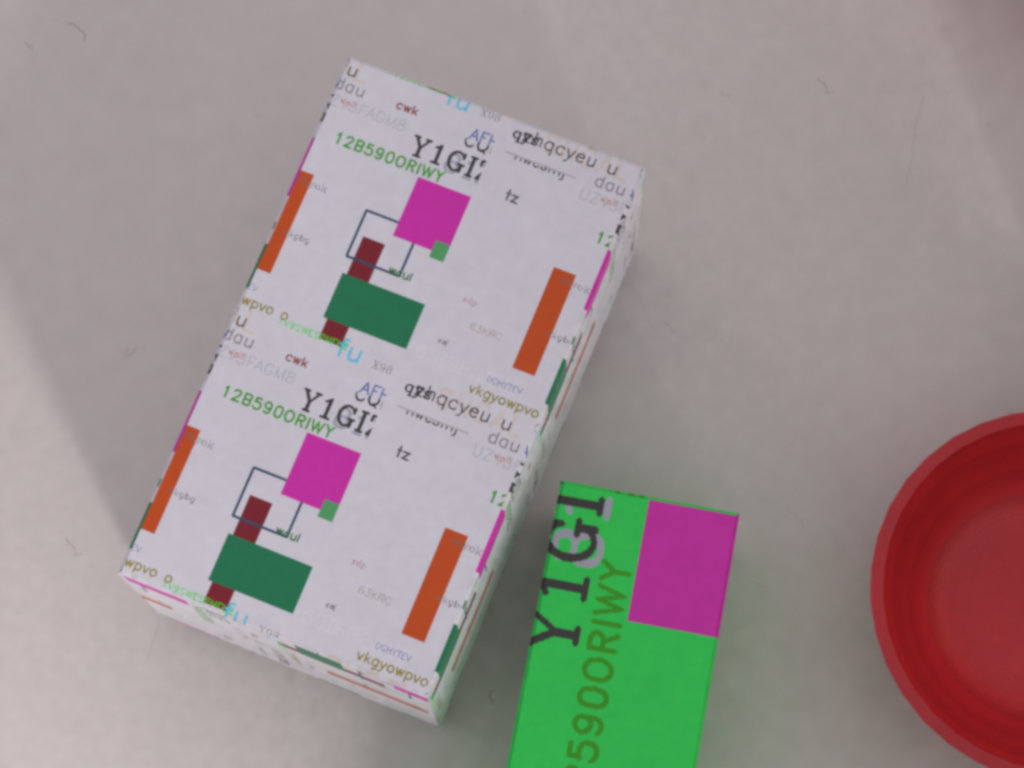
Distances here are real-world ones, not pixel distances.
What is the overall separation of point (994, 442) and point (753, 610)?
7.0cm

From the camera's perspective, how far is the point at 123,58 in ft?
2.033

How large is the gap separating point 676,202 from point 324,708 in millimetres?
153

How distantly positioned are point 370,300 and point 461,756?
11.5 centimetres

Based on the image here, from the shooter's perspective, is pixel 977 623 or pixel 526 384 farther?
pixel 977 623

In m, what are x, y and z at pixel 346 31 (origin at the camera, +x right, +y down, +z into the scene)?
(-0.043, -0.091, 0.621)

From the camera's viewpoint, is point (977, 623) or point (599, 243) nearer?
point (599, 243)

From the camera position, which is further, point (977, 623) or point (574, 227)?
point (977, 623)

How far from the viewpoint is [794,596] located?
58.4 centimetres

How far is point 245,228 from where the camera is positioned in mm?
608

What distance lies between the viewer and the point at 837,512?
58.8 centimetres

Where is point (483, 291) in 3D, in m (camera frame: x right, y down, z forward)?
(-0.006, -0.021, 0.539)

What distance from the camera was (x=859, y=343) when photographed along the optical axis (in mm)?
599

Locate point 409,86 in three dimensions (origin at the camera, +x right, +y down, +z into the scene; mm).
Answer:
(-23, -68, 551)

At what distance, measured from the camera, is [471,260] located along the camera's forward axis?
0.541m

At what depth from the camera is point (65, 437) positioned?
596 mm

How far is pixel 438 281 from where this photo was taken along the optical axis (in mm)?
540

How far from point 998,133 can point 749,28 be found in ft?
0.225

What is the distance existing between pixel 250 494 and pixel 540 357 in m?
0.071

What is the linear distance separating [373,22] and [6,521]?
15.7cm

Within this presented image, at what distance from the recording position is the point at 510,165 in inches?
21.51
